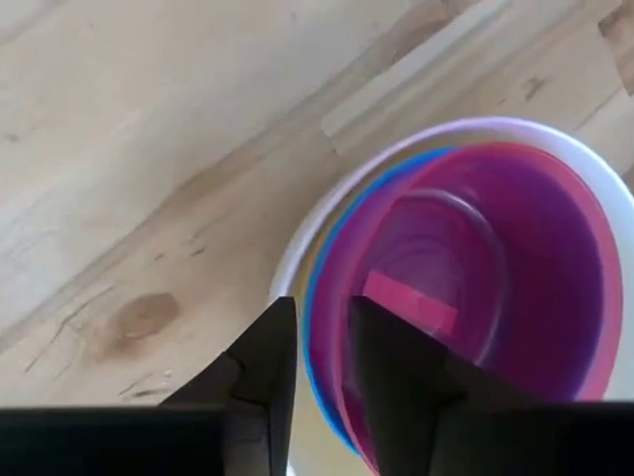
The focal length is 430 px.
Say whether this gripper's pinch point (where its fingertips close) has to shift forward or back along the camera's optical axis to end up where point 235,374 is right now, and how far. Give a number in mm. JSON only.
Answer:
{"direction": "back", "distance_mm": 45}

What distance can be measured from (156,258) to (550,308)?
0.16 metres

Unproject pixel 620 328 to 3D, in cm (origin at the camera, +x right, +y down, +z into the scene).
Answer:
(11.0, 3.3, 16.4)

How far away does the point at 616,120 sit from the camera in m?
0.24

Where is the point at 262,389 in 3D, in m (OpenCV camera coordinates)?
(-0.008, 0.022, 0.061)

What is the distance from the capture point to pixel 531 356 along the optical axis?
0.575 feet

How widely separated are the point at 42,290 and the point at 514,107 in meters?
0.23

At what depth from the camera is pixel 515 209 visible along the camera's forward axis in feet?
0.55

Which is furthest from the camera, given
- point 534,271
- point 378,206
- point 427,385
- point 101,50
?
point 534,271

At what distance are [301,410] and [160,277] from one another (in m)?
0.09

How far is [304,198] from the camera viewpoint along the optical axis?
0.611ft

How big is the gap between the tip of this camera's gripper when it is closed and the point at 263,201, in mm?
82

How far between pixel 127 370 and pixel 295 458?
0.09 meters

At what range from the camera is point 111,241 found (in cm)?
16.1

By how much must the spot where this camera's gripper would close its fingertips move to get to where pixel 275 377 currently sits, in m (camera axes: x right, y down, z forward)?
(-0.008, 0.002, -0.045)

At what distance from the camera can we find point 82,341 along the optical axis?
0.16 m

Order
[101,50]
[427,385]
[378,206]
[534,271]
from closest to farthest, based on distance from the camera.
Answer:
1. [427,385]
2. [378,206]
3. [101,50]
4. [534,271]

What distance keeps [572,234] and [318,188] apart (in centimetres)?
9.8

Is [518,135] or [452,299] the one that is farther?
[452,299]

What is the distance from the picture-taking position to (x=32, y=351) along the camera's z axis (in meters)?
0.15

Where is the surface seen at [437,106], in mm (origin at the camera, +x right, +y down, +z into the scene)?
(55, -61, 203)

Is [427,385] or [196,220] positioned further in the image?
[196,220]

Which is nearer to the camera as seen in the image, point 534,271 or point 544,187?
point 544,187

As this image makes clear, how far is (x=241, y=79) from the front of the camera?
6.78 inches

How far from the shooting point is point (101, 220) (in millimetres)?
159

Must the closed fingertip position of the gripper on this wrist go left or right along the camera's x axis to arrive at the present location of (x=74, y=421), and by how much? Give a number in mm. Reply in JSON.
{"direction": "left", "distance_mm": 21}

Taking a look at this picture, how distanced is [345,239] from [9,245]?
0.409 ft
